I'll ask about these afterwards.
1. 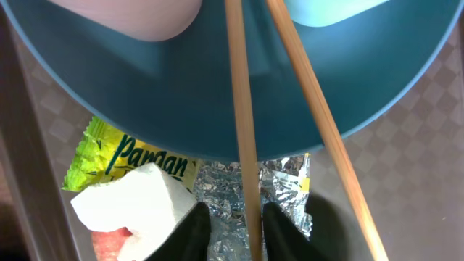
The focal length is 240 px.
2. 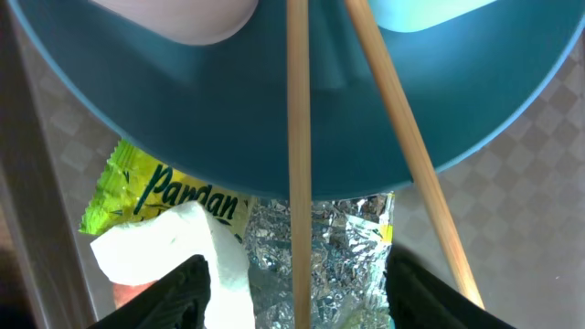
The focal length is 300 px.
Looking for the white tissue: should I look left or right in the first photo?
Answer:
left
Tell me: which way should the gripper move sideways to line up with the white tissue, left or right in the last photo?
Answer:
left
